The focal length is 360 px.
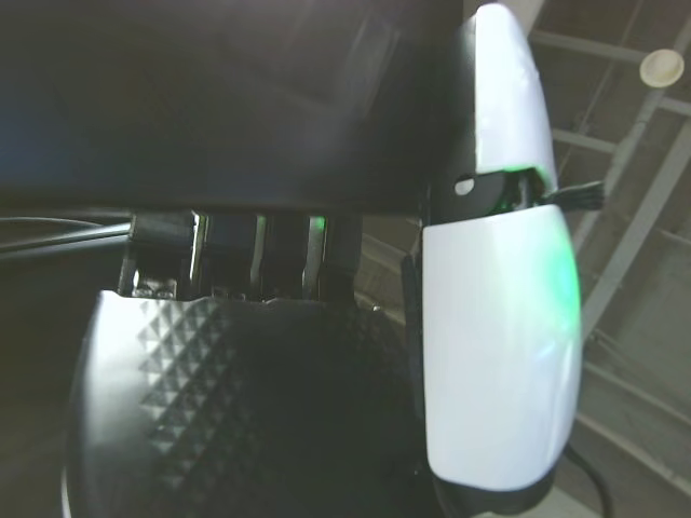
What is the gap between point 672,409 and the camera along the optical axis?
2.020 meters

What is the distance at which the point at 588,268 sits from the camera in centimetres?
191.4

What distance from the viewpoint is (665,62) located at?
1.519 meters

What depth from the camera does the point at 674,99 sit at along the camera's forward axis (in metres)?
1.646
